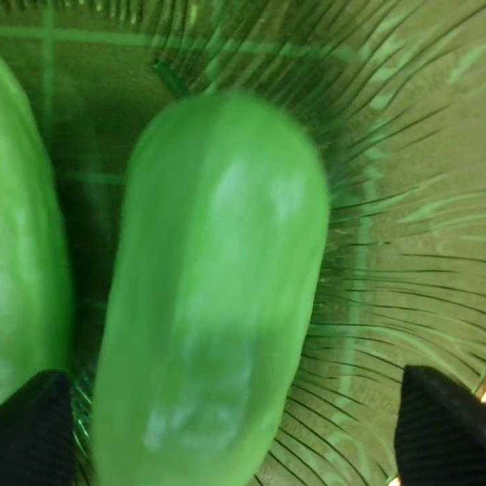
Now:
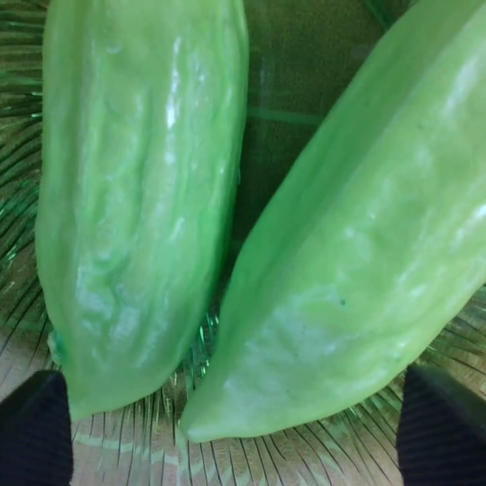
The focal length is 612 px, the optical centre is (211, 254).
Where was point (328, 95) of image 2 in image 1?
hidden
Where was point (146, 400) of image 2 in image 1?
hidden
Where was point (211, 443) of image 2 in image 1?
out of view
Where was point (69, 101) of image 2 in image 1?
out of view
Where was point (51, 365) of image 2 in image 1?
out of view
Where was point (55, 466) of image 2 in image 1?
on the gripper
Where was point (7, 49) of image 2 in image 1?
out of view
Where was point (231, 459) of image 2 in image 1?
out of view
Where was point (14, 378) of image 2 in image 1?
out of view
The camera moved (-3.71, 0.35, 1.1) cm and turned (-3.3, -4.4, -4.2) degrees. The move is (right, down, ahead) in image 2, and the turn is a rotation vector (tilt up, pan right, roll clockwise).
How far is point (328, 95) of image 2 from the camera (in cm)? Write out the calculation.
Match in image 1: hidden, so can't triangulate
Depth by eye ≈ 17.0 cm
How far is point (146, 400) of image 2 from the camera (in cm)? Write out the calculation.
Match in image 1: hidden, so can't triangulate
Depth by eye ≈ 20.8 cm
